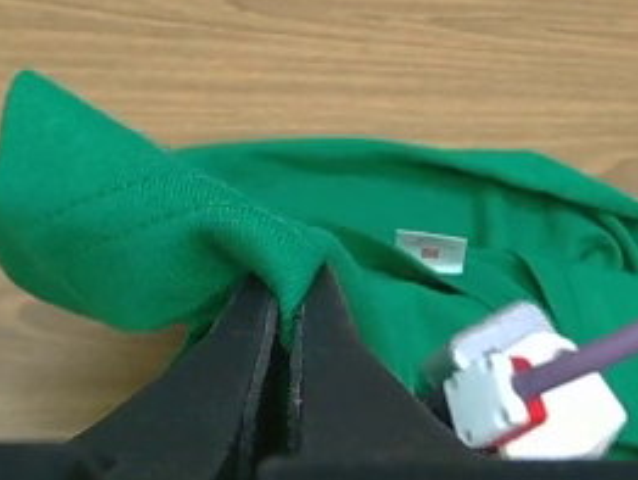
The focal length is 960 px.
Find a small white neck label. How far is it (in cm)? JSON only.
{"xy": [432, 252], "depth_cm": 44.7}
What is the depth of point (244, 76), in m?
0.48
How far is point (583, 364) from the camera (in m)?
0.25
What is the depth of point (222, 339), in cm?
10.8
